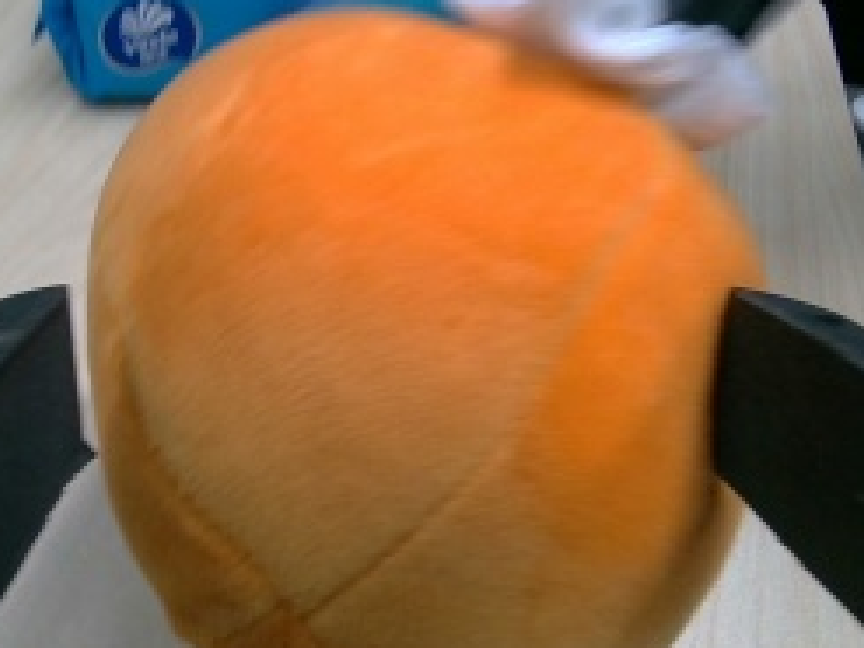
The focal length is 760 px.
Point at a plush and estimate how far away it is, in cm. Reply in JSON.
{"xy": [421, 260], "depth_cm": 8.8}
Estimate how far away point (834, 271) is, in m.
0.242
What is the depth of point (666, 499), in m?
0.083
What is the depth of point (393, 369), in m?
0.086
